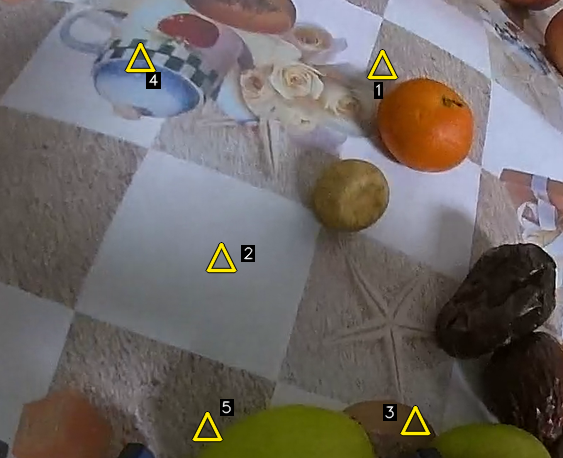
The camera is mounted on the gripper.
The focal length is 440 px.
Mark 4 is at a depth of 16.1 centimetres.
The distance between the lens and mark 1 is 19.5 centimetres.
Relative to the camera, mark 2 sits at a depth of 14.0 centimetres.
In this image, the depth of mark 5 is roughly 11.8 centimetres.
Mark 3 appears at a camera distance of 13.9 centimetres.
